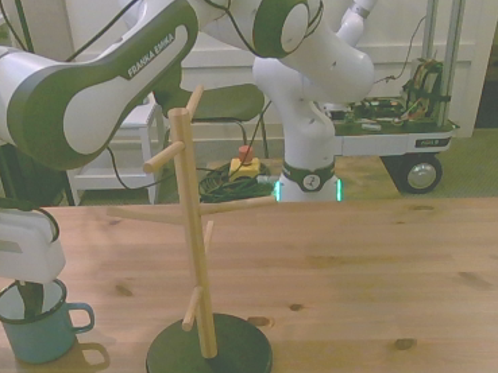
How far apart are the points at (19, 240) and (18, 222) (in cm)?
1.9
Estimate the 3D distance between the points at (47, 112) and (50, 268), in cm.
17.5
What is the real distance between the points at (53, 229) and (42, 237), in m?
0.014
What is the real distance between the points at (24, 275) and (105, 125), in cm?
19.2
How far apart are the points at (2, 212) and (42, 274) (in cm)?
7.7
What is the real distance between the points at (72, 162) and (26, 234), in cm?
9.5
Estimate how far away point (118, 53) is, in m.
0.518
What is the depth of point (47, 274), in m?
0.559
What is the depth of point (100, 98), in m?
0.491
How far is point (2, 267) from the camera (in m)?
0.568
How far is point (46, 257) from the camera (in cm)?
55.0
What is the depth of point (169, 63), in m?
0.578
